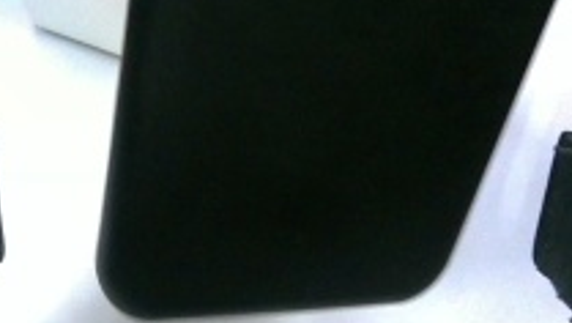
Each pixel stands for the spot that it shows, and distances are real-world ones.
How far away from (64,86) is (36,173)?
0.210 feet

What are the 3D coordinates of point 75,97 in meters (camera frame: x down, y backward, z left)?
(-0.036, -0.321, 0.118)

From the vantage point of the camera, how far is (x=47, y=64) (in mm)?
338

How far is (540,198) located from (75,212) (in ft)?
0.712

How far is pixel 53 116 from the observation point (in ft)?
1.020

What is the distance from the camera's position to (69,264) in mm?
254

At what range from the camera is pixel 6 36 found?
0.353 meters

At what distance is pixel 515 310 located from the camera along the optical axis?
10.01 inches

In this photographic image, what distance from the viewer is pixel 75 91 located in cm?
32.3

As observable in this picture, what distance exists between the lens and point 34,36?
354 millimetres

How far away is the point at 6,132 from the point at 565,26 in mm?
332

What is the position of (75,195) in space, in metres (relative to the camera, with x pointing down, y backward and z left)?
(0.017, -0.278, 0.102)

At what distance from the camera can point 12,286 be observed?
0.805 feet

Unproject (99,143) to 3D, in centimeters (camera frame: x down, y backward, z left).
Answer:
(-0.9, -29.9, 9.7)

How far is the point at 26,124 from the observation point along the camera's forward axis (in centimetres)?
30.6

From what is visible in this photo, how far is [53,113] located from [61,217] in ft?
0.234
